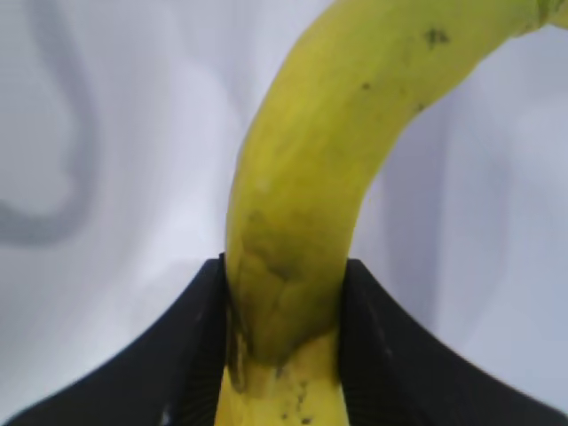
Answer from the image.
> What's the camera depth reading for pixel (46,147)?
Roughly 8.2 inches from the viewpoint.
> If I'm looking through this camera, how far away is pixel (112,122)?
Pixel (112,122) sits about 8.0 inches away.
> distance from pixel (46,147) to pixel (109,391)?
roughly 7.0 inches
